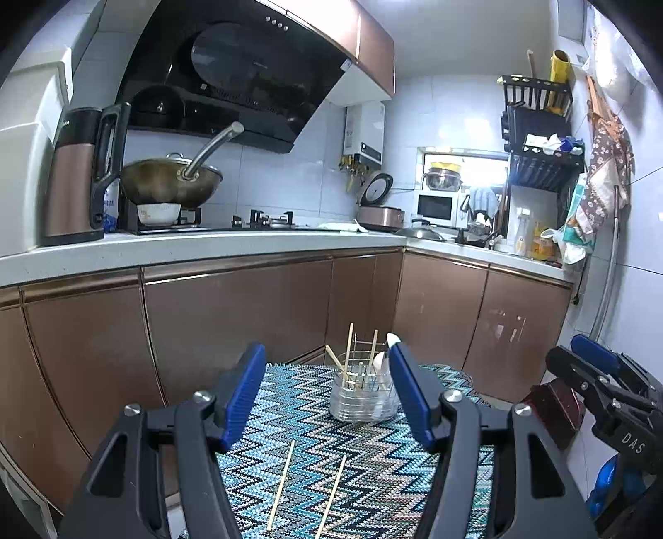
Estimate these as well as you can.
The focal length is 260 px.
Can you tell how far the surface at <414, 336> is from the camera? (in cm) 127.3cm
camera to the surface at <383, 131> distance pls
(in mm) 1648mm
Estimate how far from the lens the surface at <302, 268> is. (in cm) 69.9cm
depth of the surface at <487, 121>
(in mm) 1280mm
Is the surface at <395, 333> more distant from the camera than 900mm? yes
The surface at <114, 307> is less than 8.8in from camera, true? no
